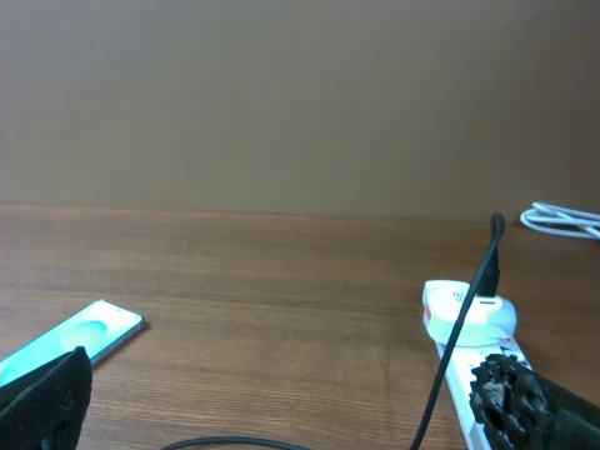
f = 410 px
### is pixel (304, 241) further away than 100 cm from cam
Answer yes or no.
No.

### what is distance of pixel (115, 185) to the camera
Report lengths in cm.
Around 62.8 cm.

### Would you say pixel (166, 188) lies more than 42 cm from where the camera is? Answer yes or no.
Yes.

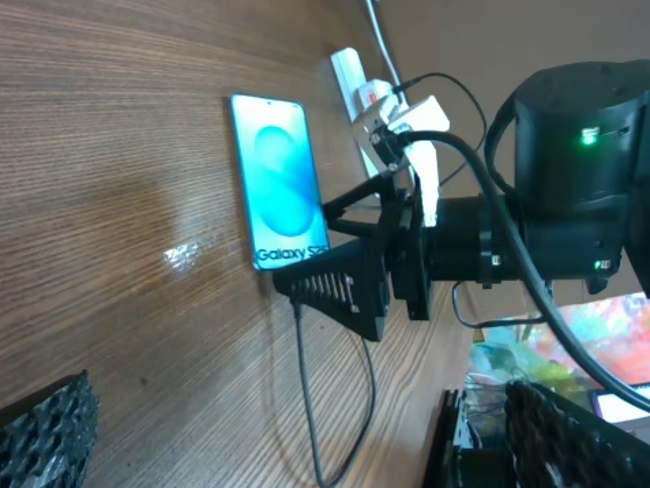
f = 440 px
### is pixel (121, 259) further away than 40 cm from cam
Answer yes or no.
No.

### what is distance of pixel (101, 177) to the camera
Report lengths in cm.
Around 23.2 cm.

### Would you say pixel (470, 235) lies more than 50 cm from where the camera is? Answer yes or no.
No.

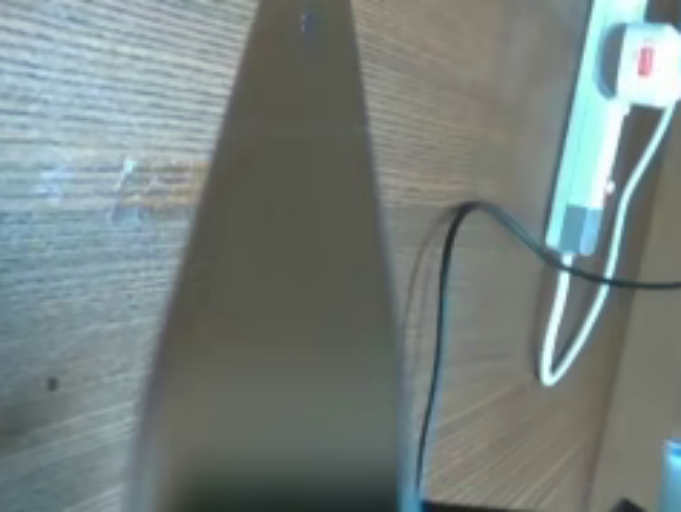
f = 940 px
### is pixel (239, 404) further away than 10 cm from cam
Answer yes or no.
No.

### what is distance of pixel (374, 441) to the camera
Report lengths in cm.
Around 5.5 cm.

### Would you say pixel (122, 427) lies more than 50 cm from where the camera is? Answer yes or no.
No.

